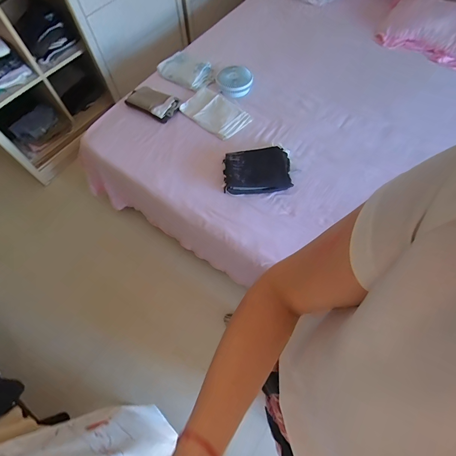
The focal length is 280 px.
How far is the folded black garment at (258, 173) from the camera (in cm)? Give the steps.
Edges: (223, 176), (289, 166)
Real span ≈ 27.6 cm
Span in pixels = sqrt((289 - 223)^2 + (176 - 166)^2) = 67 px
Depth = focal length * real span / span in pixels = 280 * 27.6 / 67 = 115.3 cm
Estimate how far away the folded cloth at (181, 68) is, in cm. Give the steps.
Edges: (163, 60), (211, 83)
Real span ≈ 27.4 cm
Span in pixels = sqrt((211 - 163)^2 + (83 - 60)^2) = 53 px
Depth = focal length * real span / span in pixels = 280 * 27.4 / 53 = 144.8 cm
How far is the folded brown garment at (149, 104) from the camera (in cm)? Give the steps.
Edges: (132, 91), (174, 113)
Real span ≈ 23.3 cm
Span in pixels = sqrt((174 - 132)^2 + (113 - 91)^2) = 47 px
Depth = focal length * real span / span in pixels = 280 * 23.3 / 47 = 138.8 cm
